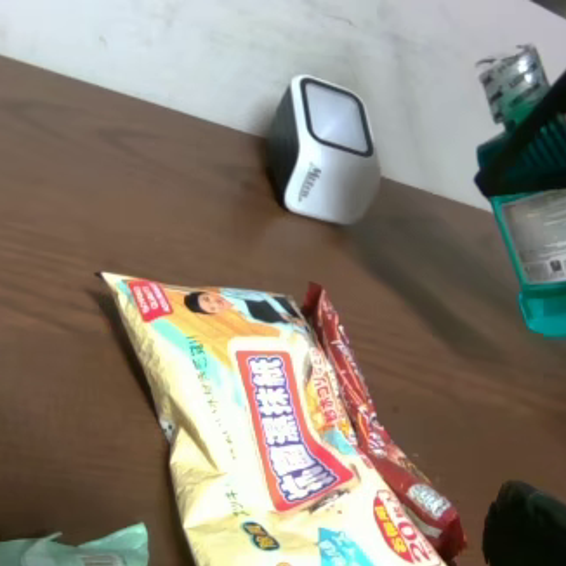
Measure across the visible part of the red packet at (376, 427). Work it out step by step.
True size ~ 16.0 cm
Edges: (304, 306), (454, 558)
Size in the image = sqrt((454 - 304)**2 + (558 - 306)**2) = 293 px
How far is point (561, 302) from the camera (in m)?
0.35
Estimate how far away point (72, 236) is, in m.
0.37
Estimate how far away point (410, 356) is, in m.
0.42
